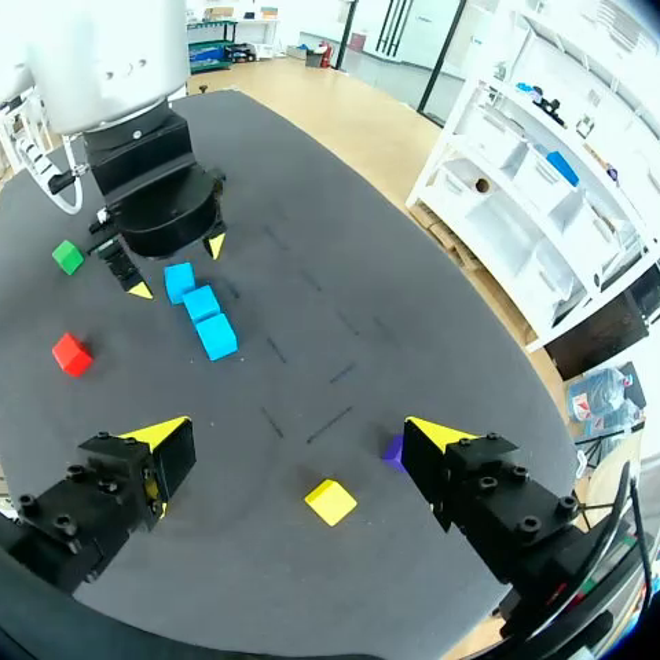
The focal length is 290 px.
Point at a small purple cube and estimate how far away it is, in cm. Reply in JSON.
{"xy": [392, 457], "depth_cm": 24.2}
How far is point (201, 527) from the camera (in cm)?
20.1
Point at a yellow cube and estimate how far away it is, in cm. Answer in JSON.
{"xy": [329, 501], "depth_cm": 20.5}
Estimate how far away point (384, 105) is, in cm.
243.7
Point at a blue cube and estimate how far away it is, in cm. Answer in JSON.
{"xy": [215, 330], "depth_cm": 26.0}
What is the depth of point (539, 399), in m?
0.315
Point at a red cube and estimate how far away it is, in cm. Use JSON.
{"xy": [69, 351], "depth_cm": 21.8}
